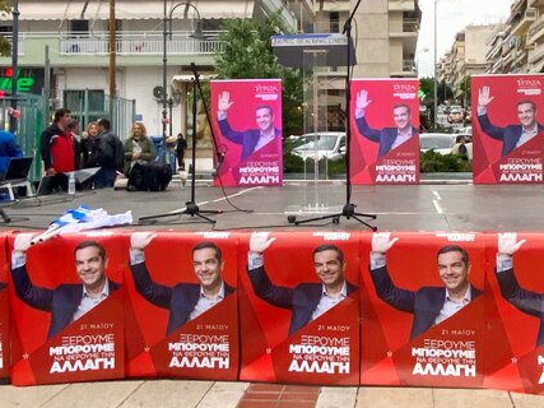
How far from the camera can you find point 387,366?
4.52m

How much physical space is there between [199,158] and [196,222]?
72.6 ft

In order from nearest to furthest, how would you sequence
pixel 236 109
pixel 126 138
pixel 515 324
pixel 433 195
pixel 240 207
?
pixel 515 324 → pixel 240 207 → pixel 433 195 → pixel 236 109 → pixel 126 138

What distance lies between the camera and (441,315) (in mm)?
4404

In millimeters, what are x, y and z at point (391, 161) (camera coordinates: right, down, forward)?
(2584, -916, 14703)

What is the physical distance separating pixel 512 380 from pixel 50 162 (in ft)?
27.4

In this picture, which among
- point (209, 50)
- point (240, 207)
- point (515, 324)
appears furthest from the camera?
point (209, 50)

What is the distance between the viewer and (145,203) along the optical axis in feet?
30.6

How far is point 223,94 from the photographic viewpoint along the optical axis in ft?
49.8

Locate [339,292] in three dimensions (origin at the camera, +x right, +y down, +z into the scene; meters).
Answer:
(0.45, 0.58, 4.60)

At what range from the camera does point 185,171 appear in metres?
21.6

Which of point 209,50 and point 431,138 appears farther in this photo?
point 209,50

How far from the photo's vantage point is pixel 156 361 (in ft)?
16.2

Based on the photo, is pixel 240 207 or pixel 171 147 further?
pixel 171 147

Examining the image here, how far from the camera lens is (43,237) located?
200 inches

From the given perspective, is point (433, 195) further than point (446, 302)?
Yes

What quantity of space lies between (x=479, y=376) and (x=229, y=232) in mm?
1945

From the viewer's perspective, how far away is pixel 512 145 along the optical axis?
44.2ft

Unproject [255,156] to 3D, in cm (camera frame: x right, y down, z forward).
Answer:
(-32, -104, 1527)

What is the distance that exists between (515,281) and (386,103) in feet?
34.6

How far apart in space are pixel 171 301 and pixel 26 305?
0.99m

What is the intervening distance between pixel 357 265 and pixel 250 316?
80cm

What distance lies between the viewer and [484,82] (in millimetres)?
13546
